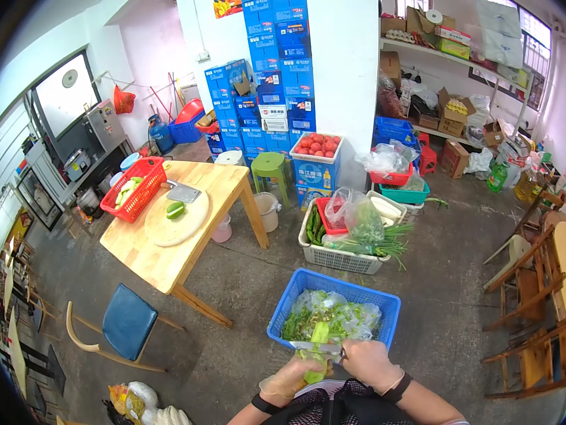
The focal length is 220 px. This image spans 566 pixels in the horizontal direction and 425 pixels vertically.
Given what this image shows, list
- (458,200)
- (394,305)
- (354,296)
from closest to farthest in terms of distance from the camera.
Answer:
(394,305) < (354,296) < (458,200)

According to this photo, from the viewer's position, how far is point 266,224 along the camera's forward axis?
1515mm

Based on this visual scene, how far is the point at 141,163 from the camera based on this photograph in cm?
99.3

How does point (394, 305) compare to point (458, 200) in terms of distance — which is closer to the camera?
point (394, 305)

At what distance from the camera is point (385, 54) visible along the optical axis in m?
1.49

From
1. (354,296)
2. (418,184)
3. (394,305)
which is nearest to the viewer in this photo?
(394,305)

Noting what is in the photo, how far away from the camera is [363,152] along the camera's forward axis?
4.435ft

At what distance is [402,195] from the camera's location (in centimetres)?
129.2

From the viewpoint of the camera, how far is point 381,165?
4.034 feet

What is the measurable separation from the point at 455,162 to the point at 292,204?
1.73 meters

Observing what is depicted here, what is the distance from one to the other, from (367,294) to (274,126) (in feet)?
4.08

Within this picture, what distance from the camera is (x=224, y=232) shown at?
1.49 meters

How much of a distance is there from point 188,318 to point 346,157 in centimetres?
151.7

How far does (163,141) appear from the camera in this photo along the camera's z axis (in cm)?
196.8

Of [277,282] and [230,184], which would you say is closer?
[230,184]

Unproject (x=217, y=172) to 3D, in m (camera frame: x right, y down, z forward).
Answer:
(-0.341, -0.207, 1.078)

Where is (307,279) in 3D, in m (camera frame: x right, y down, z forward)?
(0.128, 0.358, 1.125)

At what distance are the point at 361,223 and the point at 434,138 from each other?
1687mm

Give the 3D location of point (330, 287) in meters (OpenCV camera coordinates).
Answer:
(0.253, 0.400, 1.098)

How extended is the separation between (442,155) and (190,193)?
2311mm

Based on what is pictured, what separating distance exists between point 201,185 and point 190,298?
525mm

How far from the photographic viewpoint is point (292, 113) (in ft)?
4.46

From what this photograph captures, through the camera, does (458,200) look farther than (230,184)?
Yes
